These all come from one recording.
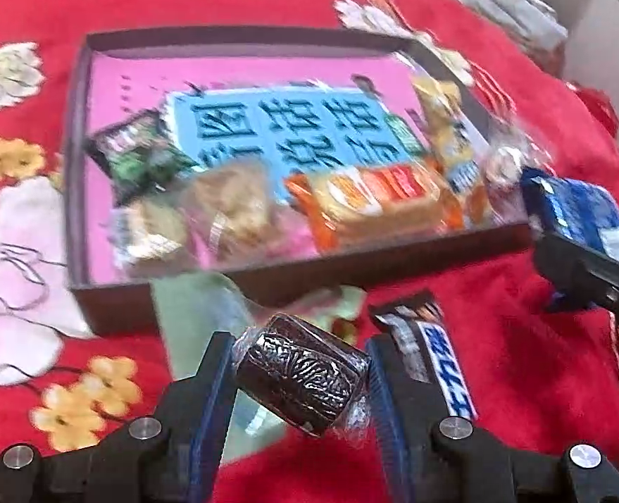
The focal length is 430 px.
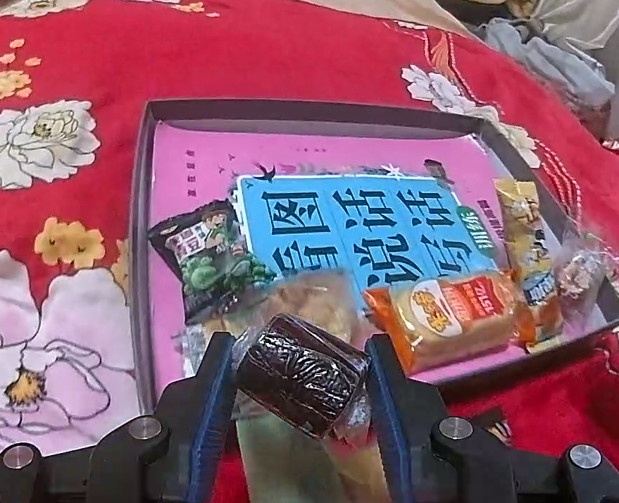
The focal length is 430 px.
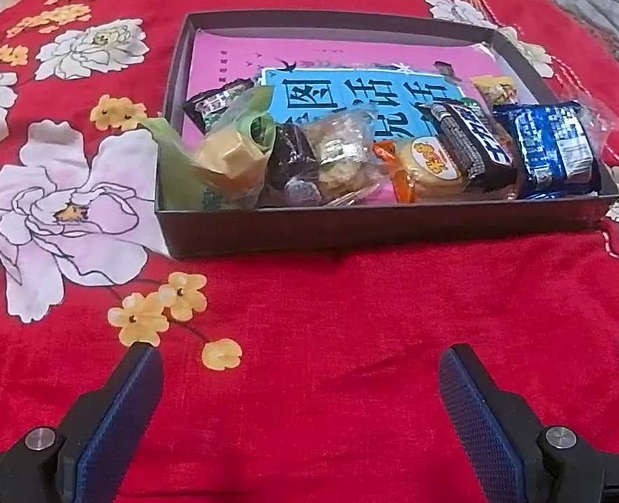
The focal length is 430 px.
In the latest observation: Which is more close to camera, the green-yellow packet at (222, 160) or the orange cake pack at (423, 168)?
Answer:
the green-yellow packet
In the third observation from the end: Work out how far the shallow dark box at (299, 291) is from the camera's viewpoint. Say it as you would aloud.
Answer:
twenty-one centimetres
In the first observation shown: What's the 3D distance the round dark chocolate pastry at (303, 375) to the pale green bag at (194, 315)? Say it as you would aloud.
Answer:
eight centimetres
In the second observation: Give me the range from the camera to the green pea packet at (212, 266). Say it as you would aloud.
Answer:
twenty-one centimetres
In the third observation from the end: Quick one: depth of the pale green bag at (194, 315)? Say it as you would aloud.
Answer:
seventeen centimetres
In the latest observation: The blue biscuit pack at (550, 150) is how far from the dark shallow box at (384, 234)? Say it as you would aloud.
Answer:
twelve centimetres
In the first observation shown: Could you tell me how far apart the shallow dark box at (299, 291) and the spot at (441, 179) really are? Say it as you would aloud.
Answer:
twelve centimetres
